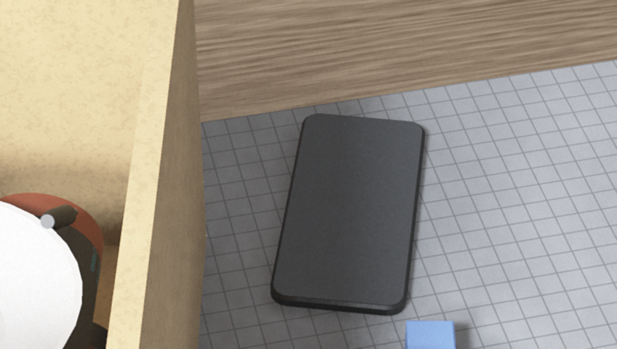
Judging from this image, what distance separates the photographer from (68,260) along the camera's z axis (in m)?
0.705

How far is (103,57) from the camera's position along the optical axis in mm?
817

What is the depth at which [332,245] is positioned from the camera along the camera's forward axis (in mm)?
903

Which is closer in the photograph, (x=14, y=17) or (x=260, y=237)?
(x=14, y=17)

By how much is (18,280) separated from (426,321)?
0.228 meters

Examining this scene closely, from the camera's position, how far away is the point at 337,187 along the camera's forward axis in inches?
36.90

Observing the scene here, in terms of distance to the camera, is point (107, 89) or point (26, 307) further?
point (107, 89)

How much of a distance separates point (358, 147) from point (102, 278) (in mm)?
176

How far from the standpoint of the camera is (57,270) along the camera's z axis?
70.6 cm

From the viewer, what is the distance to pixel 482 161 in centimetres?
96.6

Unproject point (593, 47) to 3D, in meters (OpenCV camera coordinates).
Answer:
(0.369, -0.164, 2.098)

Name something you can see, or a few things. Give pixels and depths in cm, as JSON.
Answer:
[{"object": "phone", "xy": [350, 216], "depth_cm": 92.0}]

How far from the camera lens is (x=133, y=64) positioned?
819 mm

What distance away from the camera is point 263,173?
3.143 ft

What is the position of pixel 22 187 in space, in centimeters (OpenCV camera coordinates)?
(-15.5, 0.7, 88.0)

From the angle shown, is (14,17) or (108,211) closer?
(14,17)

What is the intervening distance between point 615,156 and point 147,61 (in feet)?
1.250
